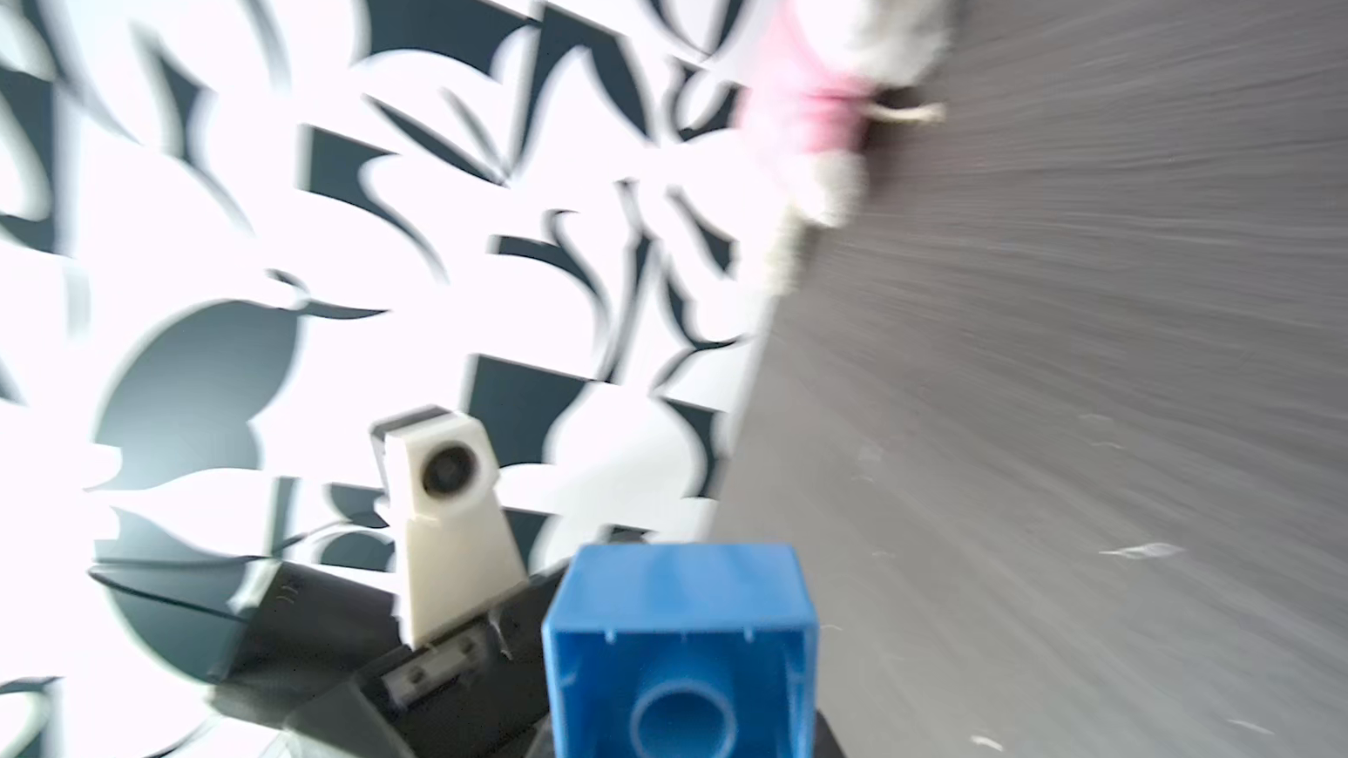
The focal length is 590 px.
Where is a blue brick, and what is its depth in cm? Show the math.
Pixel: (680, 629)
Opposite edges: (554, 733), (812, 733)
Size in the image = 812 − 554 = 258 px
Actual size ≈ 3.1 cm
Distance = focal length × actual size / size in the image = 590 × 3.1 / 258 = 7.1 cm
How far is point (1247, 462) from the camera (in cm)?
21.5
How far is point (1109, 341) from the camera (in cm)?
27.6
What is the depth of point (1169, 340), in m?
0.250
